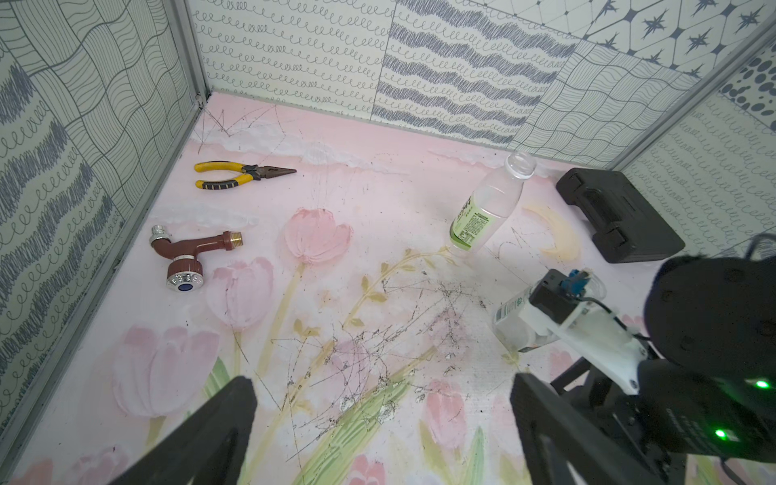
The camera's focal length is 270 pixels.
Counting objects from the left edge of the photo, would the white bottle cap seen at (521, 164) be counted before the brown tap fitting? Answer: No.
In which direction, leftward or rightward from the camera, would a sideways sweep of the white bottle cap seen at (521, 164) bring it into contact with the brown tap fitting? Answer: Leftward.
